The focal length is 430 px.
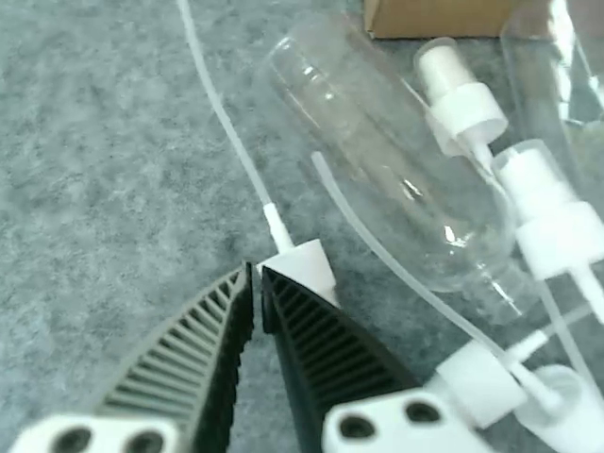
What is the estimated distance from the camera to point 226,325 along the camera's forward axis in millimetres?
102

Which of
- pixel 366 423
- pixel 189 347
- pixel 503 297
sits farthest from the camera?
pixel 503 297

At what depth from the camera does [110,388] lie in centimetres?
8.5

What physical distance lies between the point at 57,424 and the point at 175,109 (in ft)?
0.371

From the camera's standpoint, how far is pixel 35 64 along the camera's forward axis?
0.520 ft

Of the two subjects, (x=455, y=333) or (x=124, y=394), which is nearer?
(x=124, y=394)

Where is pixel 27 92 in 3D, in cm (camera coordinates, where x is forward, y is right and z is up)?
(15.6, -10.0, 5.1)

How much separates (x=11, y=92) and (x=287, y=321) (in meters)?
0.136

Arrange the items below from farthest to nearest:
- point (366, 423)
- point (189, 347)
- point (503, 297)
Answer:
point (503, 297) > point (189, 347) > point (366, 423)

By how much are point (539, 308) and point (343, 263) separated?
0.214ft

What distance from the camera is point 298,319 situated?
10.7 cm

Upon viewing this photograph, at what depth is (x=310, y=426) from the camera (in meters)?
0.080

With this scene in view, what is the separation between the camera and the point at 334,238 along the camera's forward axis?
0.477ft

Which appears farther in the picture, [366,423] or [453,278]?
[453,278]

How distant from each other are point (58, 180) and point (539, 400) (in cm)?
16.9

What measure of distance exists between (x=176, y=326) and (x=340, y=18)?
12.7 cm

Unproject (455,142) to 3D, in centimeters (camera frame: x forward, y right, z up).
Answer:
(14.3, 5.2, 2.9)

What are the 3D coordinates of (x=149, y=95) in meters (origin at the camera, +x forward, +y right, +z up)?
(0.156, -0.055, 0.049)

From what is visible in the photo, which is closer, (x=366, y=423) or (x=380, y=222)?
(x=366, y=423)

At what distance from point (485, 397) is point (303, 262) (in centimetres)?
6.3

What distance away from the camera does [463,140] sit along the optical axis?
0.142m

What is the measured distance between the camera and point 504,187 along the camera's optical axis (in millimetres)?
131

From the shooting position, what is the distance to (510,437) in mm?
133
